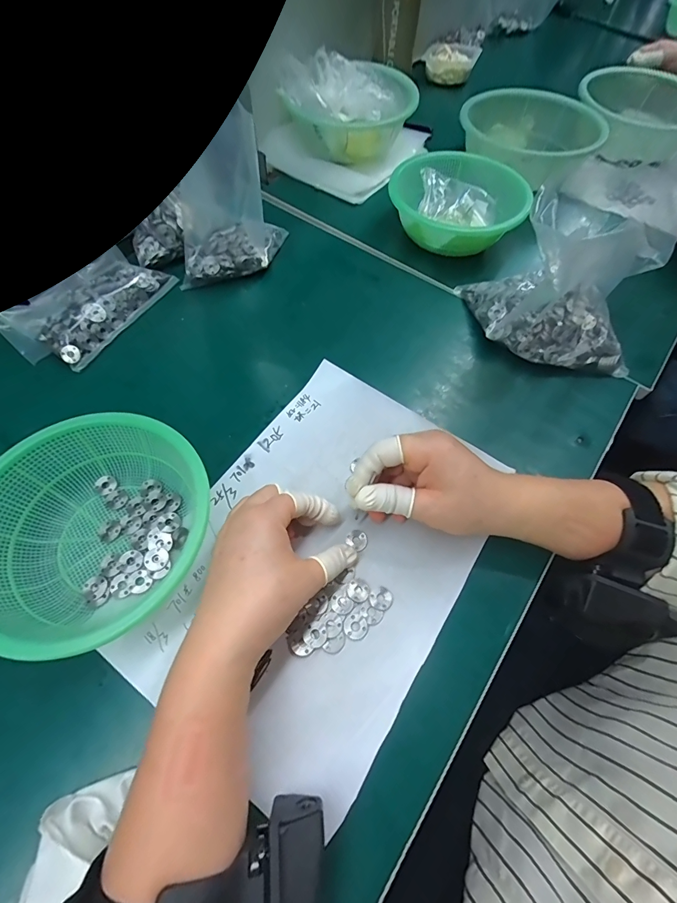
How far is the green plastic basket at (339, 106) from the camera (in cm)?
54.6
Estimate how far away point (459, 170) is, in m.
0.440
